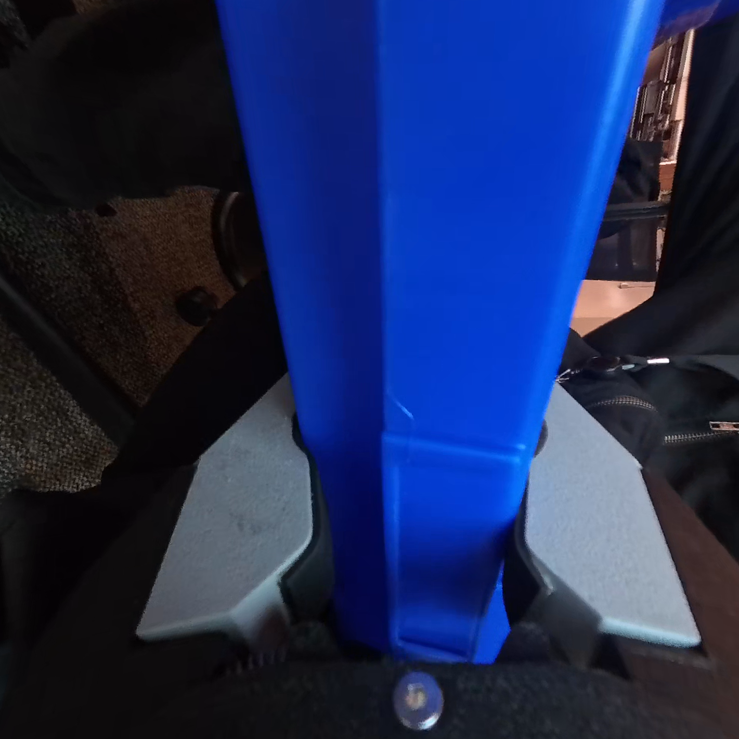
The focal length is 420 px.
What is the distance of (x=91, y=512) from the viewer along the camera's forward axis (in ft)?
0.54

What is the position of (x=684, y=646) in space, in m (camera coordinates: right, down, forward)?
(0.045, 0.039, 0.050)

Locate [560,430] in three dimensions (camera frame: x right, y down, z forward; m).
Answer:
(0.047, 0.015, 0.095)

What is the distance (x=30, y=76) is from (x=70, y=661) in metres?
0.57

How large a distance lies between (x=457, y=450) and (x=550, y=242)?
0.118ft

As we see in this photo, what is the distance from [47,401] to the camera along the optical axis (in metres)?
0.61

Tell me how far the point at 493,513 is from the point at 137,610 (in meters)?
0.06

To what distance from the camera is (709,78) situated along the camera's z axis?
283mm

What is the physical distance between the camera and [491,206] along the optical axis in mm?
51

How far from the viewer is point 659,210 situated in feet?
2.34

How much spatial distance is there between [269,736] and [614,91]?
0.257ft

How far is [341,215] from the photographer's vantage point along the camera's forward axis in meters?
0.06

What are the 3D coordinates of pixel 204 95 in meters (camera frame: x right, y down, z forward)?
(-0.130, -0.224, 0.394)

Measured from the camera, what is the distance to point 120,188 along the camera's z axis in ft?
1.68

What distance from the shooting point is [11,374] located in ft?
1.90

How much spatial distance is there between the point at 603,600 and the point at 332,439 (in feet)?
0.18

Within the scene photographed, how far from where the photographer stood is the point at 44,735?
2.04 inches

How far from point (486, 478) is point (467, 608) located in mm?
41
